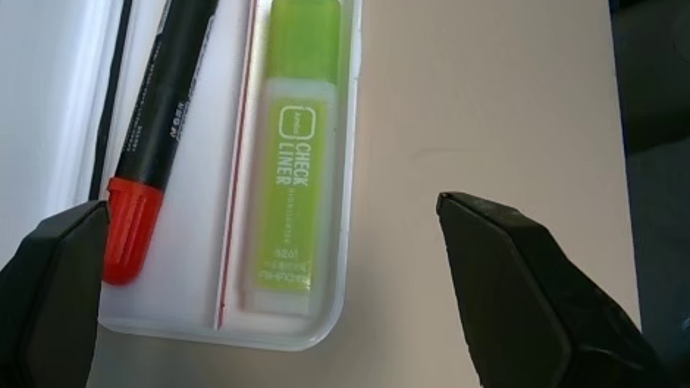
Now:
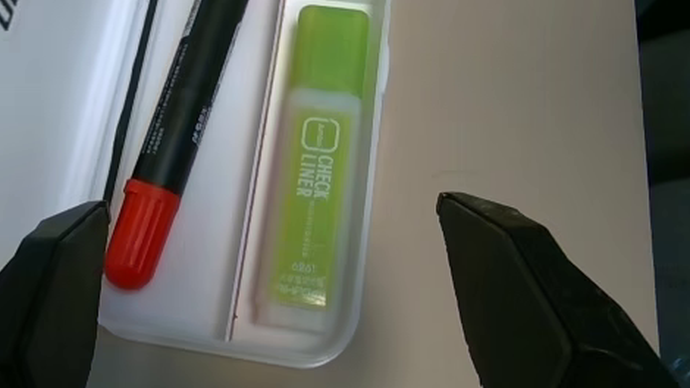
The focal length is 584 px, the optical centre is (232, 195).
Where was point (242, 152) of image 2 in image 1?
[222, 144]
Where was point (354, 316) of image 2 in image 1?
[339, 298]
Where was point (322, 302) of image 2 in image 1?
[306, 286]
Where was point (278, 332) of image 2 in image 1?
[265, 318]
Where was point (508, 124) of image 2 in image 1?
[483, 100]
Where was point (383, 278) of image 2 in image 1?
[366, 259]
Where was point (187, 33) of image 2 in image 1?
[160, 30]
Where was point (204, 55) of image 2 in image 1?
[178, 51]
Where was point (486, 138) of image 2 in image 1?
[462, 116]
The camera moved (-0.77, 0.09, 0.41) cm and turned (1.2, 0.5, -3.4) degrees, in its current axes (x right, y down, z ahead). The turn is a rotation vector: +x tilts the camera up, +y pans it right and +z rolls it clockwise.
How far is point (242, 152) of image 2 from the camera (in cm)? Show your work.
In image 1: (222, 144)
Lens distortion: small
Without the rotation = (222, 144) rotated by (-1.2, -0.5, 3.4) degrees = (220, 156)
Disparity in x = 220 - 242 = -22 px
Pixels from centre = 220 - 232 = -12 px
Depth = (focal length · move right - pixels from centre · move ahead) / disparity = (584 · (-0.77) - (-12) · 0.41) / (-22) = (-449.68 - (-4.92)) / (-22) = -444.76 / (-22) = 20.2 cm
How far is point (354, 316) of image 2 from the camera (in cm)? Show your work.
In image 1: (339, 298)
Lens distortion: small
Without the rotation = (339, 298) rotated by (-1.2, -0.5, 3.4) degrees = (327, 317)
Disparity in x = 327 - 354 = -27 px
Pixels from centre = 327 - 232 = 95 px
Depth = (focal length · move right - pixels from centre · move ahead) / disparity = (584 · (-0.77) - 95 · 0.41) / (-27) = (-449.68 - 38.95) / (-27) = -488.63 / (-27) = 18.1 cm
